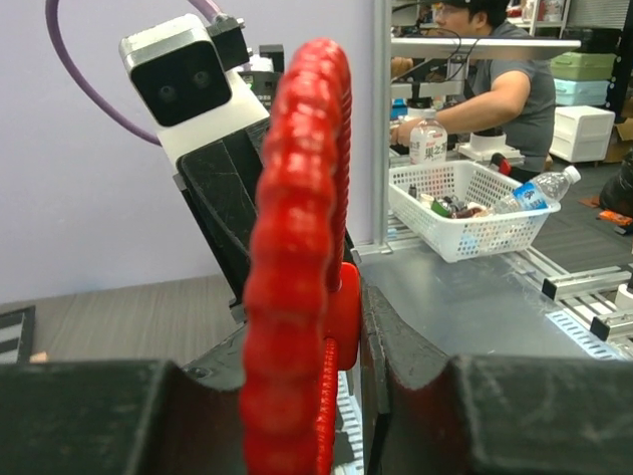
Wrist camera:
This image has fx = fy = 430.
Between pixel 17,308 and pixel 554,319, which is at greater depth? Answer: Pixel 17,308, I'd say.
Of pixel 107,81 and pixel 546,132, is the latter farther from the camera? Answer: Yes
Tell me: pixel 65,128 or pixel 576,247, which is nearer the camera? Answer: Pixel 65,128 is closer.
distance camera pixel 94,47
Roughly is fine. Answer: It's 27 inches away.
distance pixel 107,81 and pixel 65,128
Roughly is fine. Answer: About 4 inches, straight-line.
